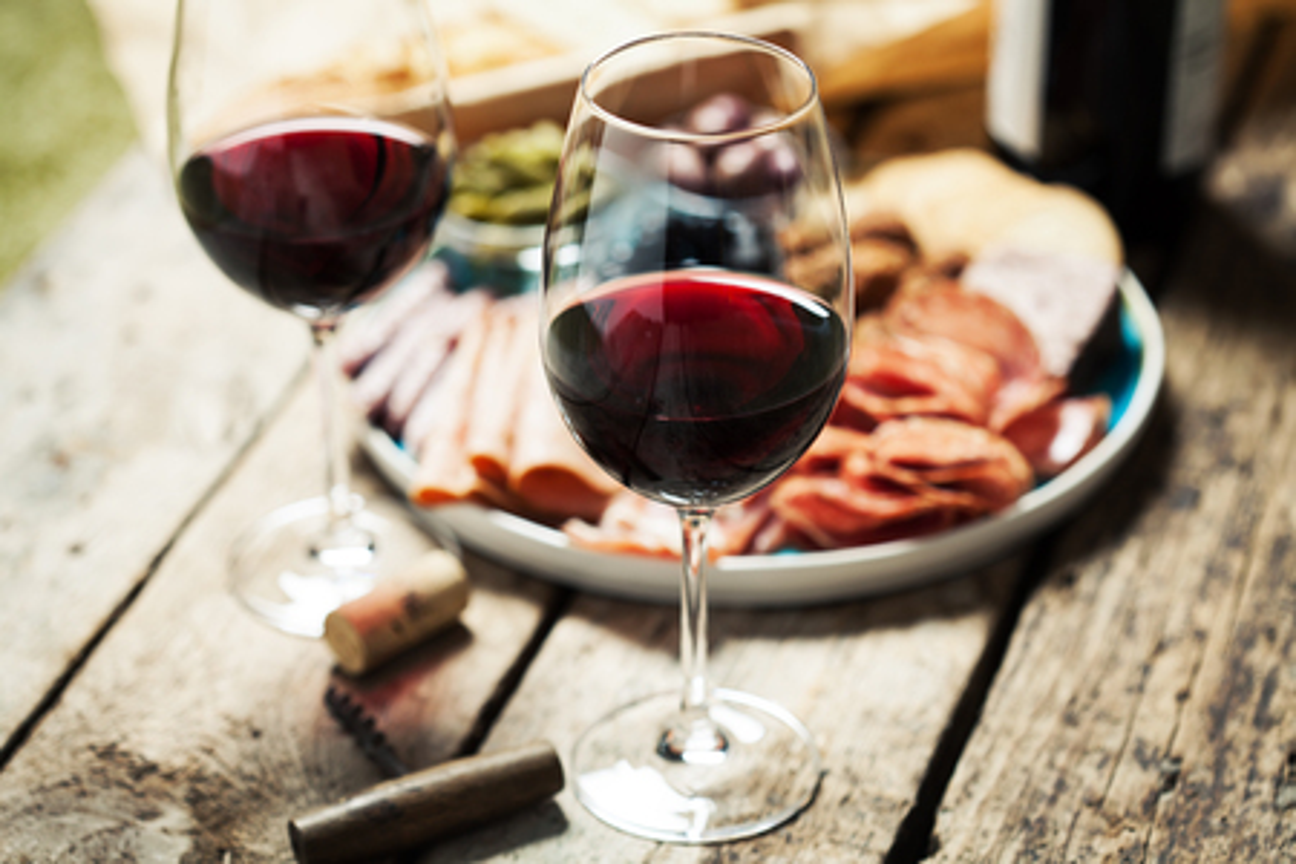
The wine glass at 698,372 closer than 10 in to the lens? No.
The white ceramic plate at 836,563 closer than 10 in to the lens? No.
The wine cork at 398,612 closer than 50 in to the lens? Yes.
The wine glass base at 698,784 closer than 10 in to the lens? No.
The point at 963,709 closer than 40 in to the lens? Yes.
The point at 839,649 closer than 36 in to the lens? Yes.
